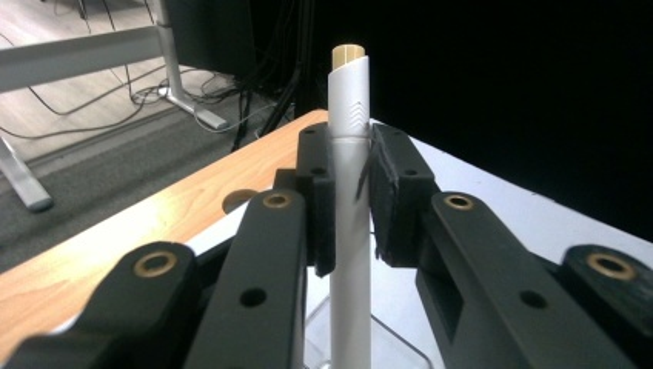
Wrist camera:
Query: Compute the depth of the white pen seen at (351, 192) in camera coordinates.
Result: That's 9.4 centimeters.
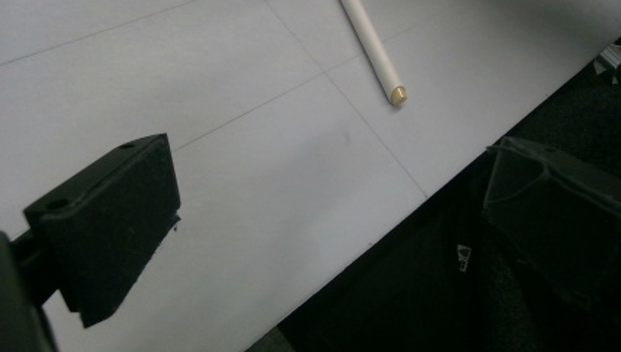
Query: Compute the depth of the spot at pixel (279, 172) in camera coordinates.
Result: That's 18.3 centimeters.
